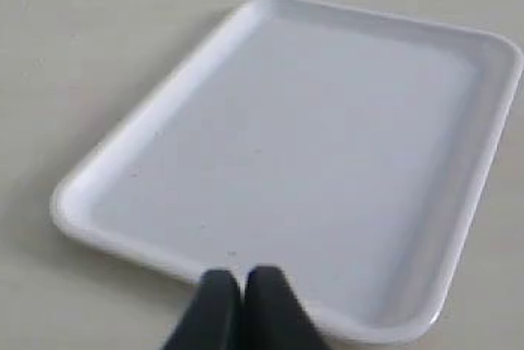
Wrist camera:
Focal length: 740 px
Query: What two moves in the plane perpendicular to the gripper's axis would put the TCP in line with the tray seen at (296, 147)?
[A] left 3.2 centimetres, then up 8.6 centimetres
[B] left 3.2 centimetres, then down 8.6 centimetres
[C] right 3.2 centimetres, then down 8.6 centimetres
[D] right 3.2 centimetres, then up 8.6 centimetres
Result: C
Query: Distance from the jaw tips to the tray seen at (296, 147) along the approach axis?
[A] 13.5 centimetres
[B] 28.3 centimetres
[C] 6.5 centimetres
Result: B
